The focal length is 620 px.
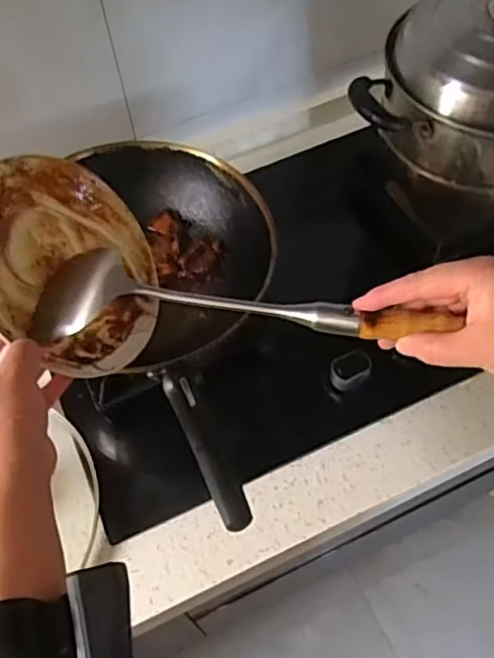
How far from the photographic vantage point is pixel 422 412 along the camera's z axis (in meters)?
0.751

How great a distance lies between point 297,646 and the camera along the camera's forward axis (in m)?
1.331

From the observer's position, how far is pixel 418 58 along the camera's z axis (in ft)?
2.335

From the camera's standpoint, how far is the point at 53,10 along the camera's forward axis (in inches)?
28.37

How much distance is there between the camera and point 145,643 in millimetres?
1300

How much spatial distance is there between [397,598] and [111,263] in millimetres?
1150

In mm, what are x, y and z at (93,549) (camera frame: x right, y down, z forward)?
(-169, 242, 666)

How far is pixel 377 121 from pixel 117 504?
0.598 metres

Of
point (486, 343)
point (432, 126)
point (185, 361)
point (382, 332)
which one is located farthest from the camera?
point (432, 126)

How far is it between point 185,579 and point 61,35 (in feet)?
2.126

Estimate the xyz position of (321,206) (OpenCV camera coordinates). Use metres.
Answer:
(0.117, -0.192, 0.979)

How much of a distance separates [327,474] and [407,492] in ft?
0.298

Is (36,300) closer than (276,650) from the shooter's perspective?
Yes

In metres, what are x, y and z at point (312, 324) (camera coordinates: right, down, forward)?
(0.049, -0.003, 0.461)

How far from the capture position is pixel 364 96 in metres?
0.693

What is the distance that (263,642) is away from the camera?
133.7cm

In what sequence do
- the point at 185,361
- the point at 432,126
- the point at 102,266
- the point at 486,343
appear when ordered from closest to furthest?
the point at 486,343, the point at 102,266, the point at 185,361, the point at 432,126

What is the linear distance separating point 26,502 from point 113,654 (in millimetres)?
114

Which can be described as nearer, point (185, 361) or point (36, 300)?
point (36, 300)

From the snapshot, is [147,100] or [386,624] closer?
[147,100]

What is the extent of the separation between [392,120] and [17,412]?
50.3cm

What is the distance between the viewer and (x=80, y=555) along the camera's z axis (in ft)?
2.168

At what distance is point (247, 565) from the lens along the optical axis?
2.191ft
